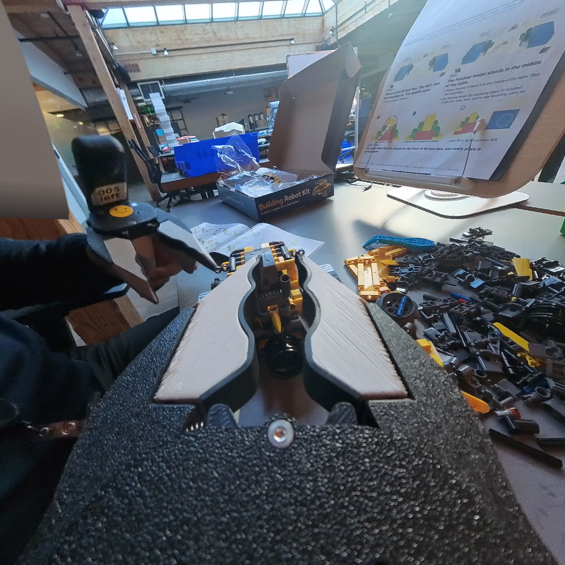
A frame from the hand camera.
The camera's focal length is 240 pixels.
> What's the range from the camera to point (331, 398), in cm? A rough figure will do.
7 centimeters
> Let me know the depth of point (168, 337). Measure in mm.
81 millimeters
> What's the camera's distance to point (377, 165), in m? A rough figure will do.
0.49 meters
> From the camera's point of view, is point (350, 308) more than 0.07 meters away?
Yes
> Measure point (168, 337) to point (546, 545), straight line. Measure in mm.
195 millimeters
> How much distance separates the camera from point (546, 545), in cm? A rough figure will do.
11 centimeters
